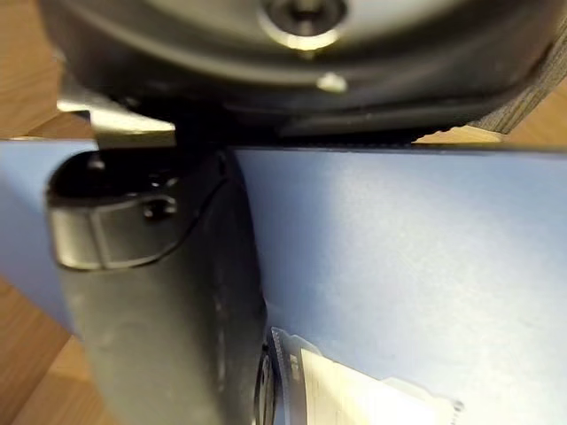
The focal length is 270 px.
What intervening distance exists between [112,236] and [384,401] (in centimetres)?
8.8

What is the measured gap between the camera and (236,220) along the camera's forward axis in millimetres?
65

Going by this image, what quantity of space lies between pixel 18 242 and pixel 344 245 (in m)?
0.150

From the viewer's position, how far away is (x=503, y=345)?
63 mm

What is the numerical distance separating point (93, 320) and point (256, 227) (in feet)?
0.132

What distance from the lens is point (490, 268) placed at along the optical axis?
57 millimetres

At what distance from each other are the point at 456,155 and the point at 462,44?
2.1 centimetres

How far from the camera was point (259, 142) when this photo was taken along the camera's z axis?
65 millimetres

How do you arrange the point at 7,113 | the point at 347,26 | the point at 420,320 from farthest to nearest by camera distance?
the point at 7,113
the point at 420,320
the point at 347,26

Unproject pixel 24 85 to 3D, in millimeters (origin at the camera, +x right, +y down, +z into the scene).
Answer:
(-352, -175, 349)

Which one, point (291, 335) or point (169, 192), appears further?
point (291, 335)

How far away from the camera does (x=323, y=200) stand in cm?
6.3

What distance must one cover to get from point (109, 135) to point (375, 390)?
10.0 centimetres

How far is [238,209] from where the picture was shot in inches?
2.63

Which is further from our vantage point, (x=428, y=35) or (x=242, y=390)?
(x=242, y=390)

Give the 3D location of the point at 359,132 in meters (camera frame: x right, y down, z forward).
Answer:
(0.016, -0.020, 0.063)

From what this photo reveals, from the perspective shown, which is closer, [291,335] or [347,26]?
[347,26]

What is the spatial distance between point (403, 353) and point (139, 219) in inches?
2.89

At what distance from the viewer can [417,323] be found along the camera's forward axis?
0.223ft

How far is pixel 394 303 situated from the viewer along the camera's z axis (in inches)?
2.66

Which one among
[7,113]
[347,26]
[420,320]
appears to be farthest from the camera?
[7,113]

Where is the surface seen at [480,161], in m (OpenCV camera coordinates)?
(0.035, -0.010, 0.049)

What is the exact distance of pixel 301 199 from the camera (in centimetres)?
6.6
